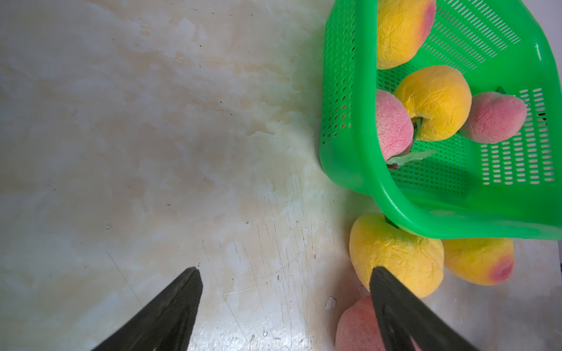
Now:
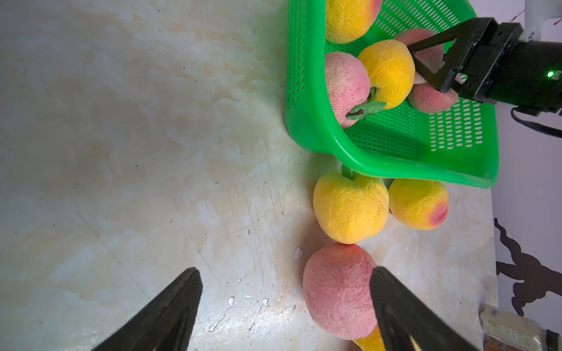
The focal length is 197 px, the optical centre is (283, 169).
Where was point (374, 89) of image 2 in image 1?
[420, 120]
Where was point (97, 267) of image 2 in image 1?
[122, 314]
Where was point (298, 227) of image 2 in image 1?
[331, 272]
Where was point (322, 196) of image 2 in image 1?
[361, 244]
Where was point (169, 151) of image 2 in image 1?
[202, 189]
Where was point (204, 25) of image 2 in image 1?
[242, 57]
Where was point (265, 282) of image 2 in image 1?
[294, 336]
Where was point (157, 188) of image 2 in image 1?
[187, 228]
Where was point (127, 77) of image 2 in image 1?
[166, 114]
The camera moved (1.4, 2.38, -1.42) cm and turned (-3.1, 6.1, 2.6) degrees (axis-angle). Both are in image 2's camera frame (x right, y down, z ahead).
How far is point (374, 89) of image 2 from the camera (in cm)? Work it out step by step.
Same point in image 1: (420, 120)
Lens distortion: small, but non-square pixels can throw off triangulation
Depth: about 24.9 cm
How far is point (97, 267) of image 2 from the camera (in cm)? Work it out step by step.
Same point in image 1: (122, 314)
Lens distortion: small, but non-square pixels can throw off triangulation
Depth: about 13.6 cm
